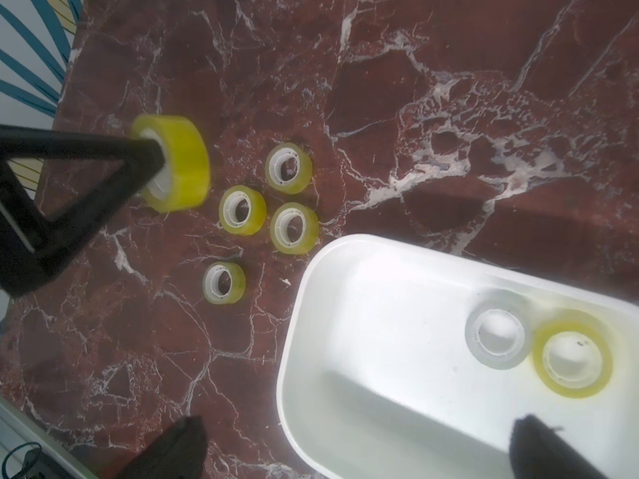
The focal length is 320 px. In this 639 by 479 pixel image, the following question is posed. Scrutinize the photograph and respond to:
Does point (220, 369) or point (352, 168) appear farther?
point (220, 369)

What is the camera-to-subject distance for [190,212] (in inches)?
16.00

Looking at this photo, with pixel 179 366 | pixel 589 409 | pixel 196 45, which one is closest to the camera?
pixel 589 409

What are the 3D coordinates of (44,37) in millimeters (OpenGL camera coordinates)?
(-433, 298, -577)

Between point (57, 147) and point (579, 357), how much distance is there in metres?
0.327

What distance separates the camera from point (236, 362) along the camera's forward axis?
355mm

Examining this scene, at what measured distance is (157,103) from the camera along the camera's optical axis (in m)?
0.451

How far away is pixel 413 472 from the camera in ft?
0.775

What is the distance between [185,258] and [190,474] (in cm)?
33.6

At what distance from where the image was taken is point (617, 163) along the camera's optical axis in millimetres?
218

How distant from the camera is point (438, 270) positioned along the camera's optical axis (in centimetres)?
26.3

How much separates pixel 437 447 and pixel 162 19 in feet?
1.848

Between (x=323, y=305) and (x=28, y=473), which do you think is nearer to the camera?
(x=323, y=305)

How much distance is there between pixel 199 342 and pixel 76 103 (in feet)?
1.309

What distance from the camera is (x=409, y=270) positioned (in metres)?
0.276

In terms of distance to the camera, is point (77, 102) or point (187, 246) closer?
point (187, 246)

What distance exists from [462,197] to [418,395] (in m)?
0.161

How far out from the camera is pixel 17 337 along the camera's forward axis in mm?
541

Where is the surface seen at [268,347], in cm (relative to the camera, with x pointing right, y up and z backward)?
(-5.0, -10.4, -33.9)

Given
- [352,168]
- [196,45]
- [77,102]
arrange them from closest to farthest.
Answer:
[352,168], [196,45], [77,102]

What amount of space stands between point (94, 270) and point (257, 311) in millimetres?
269

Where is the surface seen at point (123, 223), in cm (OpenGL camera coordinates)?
(-25.2, 1.9, -45.8)

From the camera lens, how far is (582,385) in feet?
0.653
